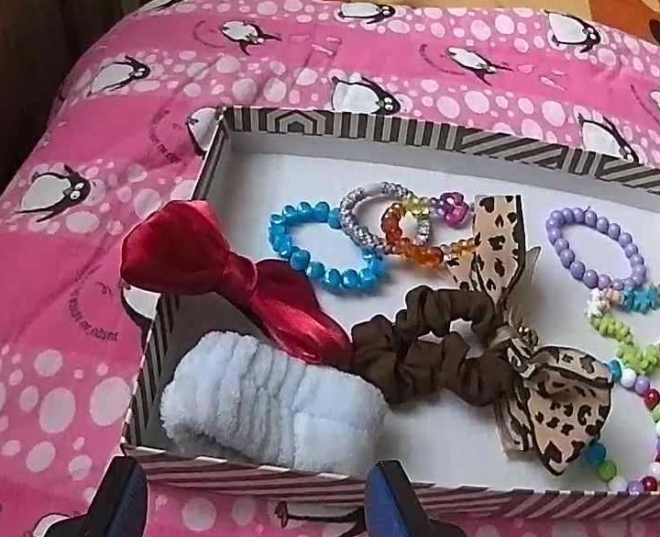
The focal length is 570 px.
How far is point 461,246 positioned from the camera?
305mm

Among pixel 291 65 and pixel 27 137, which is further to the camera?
pixel 27 137

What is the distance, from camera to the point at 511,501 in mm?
192

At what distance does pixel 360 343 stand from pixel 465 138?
6.49 inches

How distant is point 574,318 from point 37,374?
0.914 feet

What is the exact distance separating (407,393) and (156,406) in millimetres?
106

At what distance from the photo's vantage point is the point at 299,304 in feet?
0.82

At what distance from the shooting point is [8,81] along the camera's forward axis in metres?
0.49

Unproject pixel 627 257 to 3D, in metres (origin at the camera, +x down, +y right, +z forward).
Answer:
(-0.012, 0.192, 0.328)

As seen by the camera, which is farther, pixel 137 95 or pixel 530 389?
pixel 137 95

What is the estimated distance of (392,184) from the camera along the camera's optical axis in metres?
0.34

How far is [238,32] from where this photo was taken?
1.489 ft

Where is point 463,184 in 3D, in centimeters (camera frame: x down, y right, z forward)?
(-5.5, 8.6, 35.5)

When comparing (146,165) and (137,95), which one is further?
(137,95)

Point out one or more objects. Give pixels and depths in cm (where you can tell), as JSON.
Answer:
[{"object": "red bow", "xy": [223, 281], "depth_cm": 23.7}, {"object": "pale blue fluffy band", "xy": [269, 410]}, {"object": "leopard-print bow", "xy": [555, 410], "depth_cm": 22.4}, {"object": "brown scrunchie", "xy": [425, 354], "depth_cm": 24.2}]

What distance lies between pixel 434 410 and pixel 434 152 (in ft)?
0.57

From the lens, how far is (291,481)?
0.625 feet

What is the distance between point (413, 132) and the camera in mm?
344
